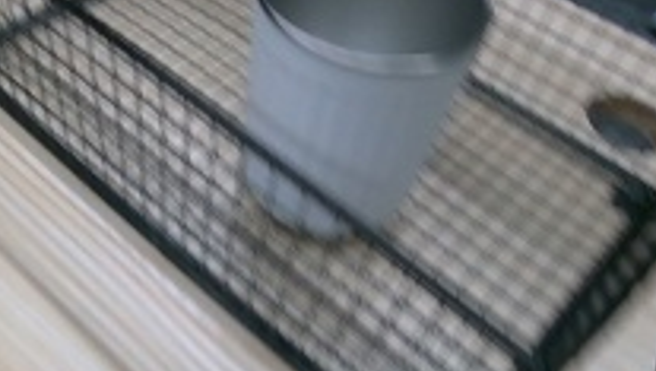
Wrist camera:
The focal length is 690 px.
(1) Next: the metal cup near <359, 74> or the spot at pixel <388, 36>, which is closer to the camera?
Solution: The metal cup near <359, 74> is in front.
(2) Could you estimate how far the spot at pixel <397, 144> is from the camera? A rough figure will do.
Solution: It's about 26 centimeters away.
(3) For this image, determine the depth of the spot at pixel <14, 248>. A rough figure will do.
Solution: Estimated at 29 centimeters.
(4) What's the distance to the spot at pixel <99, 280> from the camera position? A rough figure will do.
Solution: Roughly 28 centimeters.
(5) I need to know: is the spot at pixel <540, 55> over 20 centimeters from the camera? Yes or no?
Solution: Yes.
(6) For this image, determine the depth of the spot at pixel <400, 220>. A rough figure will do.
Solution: Roughly 33 centimeters from the viewpoint.
